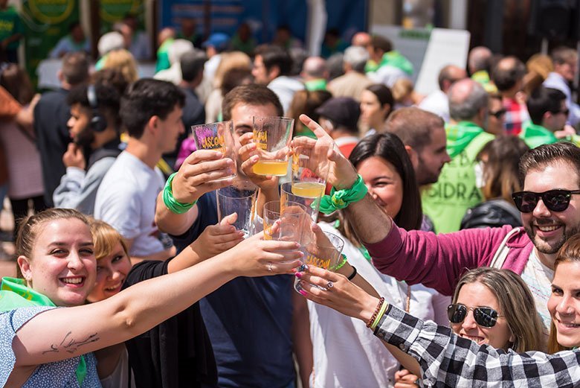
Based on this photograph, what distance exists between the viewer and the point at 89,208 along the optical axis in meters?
4.70

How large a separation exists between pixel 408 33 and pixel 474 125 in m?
6.66

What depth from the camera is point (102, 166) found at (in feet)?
15.5

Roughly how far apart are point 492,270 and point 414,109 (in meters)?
2.27

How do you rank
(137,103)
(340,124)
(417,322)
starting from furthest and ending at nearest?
(340,124), (137,103), (417,322)

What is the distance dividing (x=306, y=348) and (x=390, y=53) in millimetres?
8515

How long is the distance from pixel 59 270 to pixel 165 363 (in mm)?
526

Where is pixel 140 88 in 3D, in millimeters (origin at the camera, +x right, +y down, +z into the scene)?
(-885, -619, 4219)

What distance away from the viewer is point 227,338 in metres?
3.00

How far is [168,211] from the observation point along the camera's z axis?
2.64 metres

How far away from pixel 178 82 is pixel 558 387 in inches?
302

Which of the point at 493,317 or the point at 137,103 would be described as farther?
the point at 137,103

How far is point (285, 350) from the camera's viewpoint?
3.17 meters

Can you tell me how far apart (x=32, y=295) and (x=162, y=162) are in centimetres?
305

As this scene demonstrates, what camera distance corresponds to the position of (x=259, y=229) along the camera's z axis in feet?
8.51

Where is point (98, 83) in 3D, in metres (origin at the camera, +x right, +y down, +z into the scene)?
(-1.65, -0.95, 6.14)

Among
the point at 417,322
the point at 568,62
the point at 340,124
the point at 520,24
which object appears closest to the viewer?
the point at 417,322

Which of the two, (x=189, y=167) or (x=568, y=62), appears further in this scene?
(x=568, y=62)

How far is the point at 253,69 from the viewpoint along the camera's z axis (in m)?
9.10

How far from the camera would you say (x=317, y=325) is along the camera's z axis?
10.3 feet

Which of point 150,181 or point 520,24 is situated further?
point 520,24

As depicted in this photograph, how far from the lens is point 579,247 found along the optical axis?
7.40 ft

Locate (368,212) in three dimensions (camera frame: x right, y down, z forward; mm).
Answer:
(295, 70, 2689)
